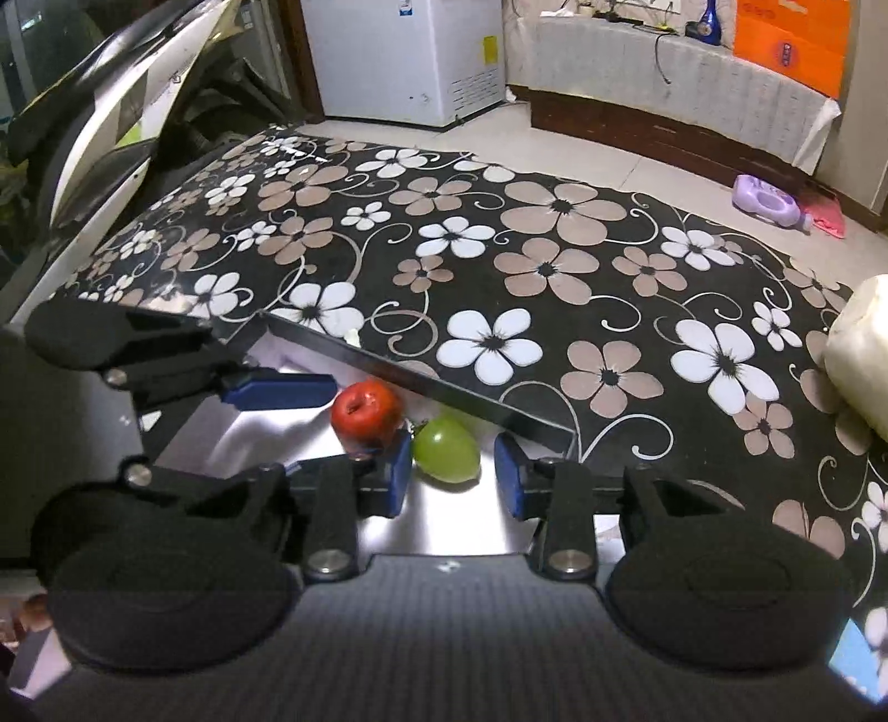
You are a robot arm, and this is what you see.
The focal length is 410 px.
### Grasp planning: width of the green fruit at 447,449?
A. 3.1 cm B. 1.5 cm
A.

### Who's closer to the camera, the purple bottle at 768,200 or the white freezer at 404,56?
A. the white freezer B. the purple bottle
B.

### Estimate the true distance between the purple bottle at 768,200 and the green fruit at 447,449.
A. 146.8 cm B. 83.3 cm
A.

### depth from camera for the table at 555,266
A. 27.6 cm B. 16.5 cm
A.

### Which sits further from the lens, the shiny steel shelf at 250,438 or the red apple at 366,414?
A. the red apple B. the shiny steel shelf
B.

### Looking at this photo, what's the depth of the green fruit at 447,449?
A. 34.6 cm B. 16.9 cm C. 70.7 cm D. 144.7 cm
B.

